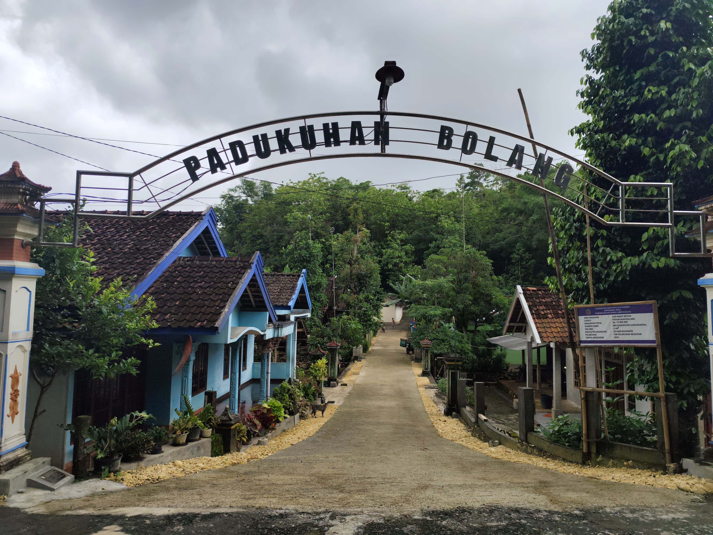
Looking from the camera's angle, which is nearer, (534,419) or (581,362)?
(581,362)

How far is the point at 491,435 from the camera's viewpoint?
11531 millimetres

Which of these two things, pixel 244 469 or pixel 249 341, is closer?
pixel 244 469

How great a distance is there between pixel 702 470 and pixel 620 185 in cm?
378

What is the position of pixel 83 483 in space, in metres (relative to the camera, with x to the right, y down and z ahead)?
(-3.47, 2.74, 6.33)

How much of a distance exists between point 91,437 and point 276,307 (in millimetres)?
11450

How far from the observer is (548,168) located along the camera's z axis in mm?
6918

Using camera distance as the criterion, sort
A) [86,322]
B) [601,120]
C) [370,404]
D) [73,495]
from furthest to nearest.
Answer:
[370,404] > [601,120] > [86,322] > [73,495]

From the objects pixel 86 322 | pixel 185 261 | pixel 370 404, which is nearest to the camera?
pixel 86 322

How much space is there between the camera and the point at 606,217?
9.28 m

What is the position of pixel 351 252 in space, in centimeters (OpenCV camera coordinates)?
(-36, -107, 3562)

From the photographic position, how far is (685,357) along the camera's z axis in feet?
27.2

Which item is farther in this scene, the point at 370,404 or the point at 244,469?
the point at 370,404

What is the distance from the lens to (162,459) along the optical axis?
7.86m

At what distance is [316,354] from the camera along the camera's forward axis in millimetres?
25438

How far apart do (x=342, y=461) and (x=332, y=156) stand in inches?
215

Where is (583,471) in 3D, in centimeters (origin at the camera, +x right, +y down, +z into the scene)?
(342, 309, 751)

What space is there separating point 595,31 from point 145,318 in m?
9.53

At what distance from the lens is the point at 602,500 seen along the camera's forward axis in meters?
5.49

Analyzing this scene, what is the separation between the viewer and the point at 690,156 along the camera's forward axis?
7785 mm

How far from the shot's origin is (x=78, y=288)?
711 centimetres

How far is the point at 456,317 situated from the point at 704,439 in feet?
61.4

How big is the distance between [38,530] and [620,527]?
17.9 ft
